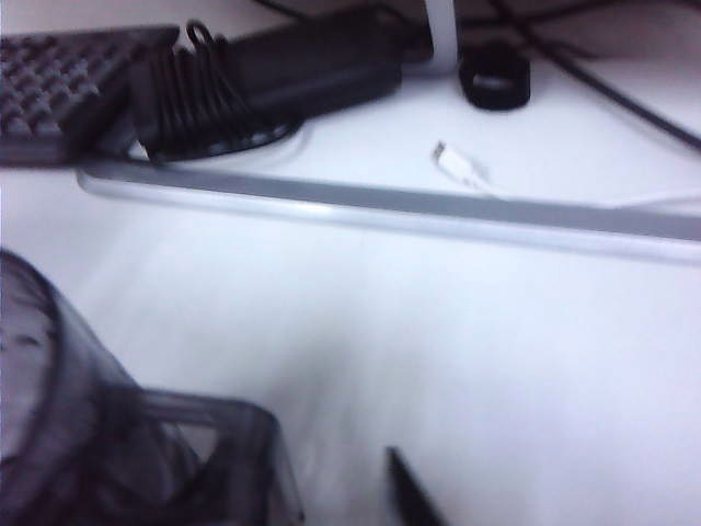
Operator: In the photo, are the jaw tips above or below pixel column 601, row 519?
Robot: above
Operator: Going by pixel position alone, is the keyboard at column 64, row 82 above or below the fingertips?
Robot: above
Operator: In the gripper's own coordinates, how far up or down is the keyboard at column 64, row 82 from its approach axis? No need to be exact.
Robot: up: 0.02 metres
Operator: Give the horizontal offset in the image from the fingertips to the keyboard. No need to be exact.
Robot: left: 0.17 metres
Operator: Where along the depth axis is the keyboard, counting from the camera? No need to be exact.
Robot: approximately 0.29 metres
